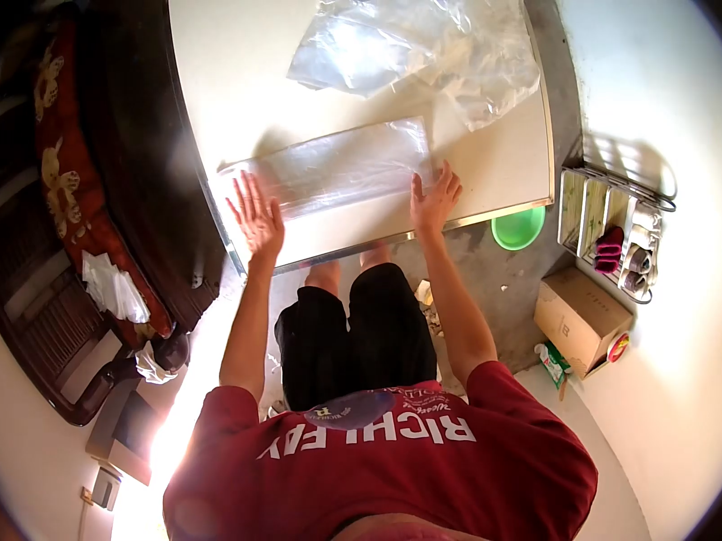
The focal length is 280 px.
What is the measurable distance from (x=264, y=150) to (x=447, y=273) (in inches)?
16.07

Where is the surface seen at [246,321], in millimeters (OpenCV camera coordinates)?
(-189, 85, 427)

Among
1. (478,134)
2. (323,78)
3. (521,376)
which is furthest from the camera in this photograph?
(521,376)

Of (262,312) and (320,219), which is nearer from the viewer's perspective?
(262,312)

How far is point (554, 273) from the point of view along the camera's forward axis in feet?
4.649

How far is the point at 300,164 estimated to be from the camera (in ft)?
1.636

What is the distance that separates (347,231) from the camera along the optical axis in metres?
0.570

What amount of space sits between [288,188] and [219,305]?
3.147ft

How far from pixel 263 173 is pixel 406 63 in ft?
1.160

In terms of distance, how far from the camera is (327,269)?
0.872 metres

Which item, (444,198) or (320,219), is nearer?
(444,198)

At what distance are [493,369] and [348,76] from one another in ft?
1.758

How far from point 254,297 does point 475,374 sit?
371 mm

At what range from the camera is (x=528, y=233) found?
3.870ft

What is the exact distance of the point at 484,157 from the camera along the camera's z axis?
51.9 cm

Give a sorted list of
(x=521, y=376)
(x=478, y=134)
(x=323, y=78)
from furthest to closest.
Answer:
1. (x=521, y=376)
2. (x=478, y=134)
3. (x=323, y=78)

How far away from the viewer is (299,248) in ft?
1.895

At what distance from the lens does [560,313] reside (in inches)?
49.39

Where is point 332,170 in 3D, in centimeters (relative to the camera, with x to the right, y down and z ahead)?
(-5.6, -19.4, 51.2)

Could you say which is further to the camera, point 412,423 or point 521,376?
point 521,376

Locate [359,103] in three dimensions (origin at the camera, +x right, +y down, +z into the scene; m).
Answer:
(-0.002, -0.312, 0.450)

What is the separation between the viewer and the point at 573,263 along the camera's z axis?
1323 millimetres

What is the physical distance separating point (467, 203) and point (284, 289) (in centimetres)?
90.3
